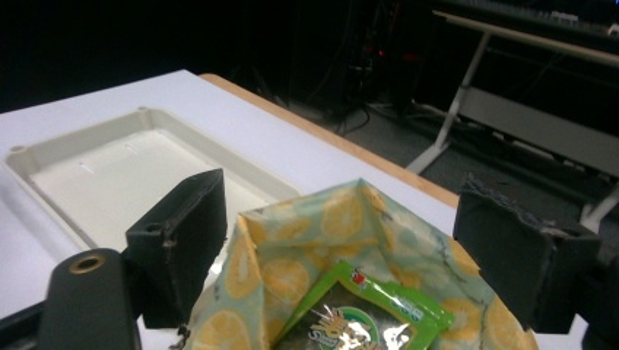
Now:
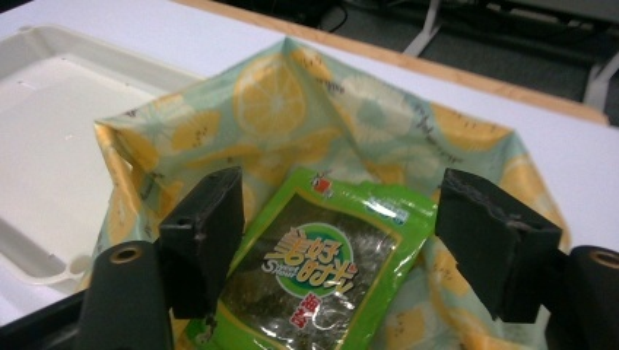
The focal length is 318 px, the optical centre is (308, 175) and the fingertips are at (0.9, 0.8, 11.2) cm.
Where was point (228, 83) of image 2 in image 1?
[320, 202]
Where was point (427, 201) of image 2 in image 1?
[436, 307]
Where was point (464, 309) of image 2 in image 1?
out of view
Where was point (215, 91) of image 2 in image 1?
[312, 205]
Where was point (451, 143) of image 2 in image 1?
[460, 268]
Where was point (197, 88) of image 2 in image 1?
[301, 201]
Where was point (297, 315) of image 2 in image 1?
out of view
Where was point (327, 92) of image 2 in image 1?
[380, 217]
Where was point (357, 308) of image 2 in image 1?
out of view
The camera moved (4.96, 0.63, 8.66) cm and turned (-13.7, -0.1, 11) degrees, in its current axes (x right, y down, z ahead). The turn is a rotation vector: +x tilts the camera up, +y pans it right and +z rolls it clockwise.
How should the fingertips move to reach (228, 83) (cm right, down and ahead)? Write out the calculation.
In image 1: (320, 202)
Lens distortion: small
Without the rotation = (320, 202) rotated by (13.7, 0.1, -11) degrees = (318, 123)
Parallax in x = 318 - 228 = 90 px
Pixels from centre = 318 - 308 = 10 px
Depth = (focal length * move right - pixels from centre * move ahead) / parallax = (318 * 4.96 - 10 * 8.66) / 90 = (1577.28 - 86.6) / 90 = 1490.68 / 90 = 16.6 cm
Right of the camera = (x - centre x) * depth / focal length = (228 - 308) * 16.6 / 318 = -4.2 cm
Down from the camera = (y - centre y) * depth / focal length = (83 - 175) * 16.6 / 318 = -4.8 cm
From the fingertips = (right, down, depth) - fingertips = (-4.2, -4.8, 16.6) - (0.9, 0.8, 11.2) = (-5.1, -5.6, 5.4) cm
Between the fingers? no
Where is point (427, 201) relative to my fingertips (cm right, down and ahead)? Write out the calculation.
In image 1: (436, 307)
Lens distortion: small, but the parallax is too slight for a reliable depth
Depth ≈ 21.5 cm
Right of the camera = (x - centre x) * depth / focal length = (427 - 308) * 21.5 / 318 = 8.0 cm
Down from the camera = (y - centre y) * depth / focal length = (201 - 175) * 21.5 / 318 = 1.8 cm
From the fingertips = (right, down, depth) - fingertips = (8.0, 1.8, 21.5) - (0.9, 0.8, 11.2) = (7.1, 1.0, 10.3) cm
Between the fingers? no
